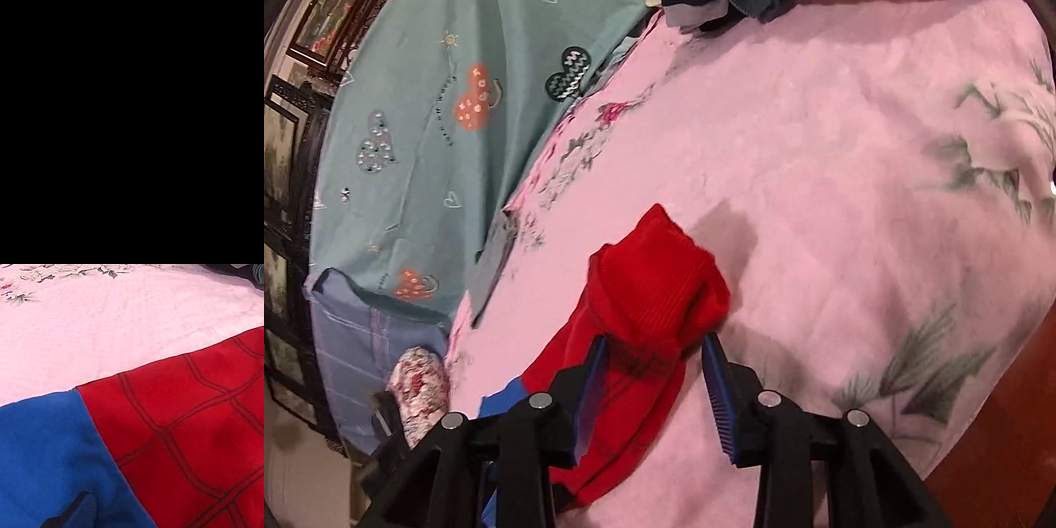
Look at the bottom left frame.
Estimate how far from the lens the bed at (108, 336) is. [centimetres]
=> I'd estimate 23.0 centimetres.
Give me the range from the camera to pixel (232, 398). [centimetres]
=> Approximately 12.5 centimetres.
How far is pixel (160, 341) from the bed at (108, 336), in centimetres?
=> Close to 5.1 centimetres.
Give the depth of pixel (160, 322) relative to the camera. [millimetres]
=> 252 millimetres.
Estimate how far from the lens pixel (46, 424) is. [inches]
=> Its depth is about 5.1 inches.
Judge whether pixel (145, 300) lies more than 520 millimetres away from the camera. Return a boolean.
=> false
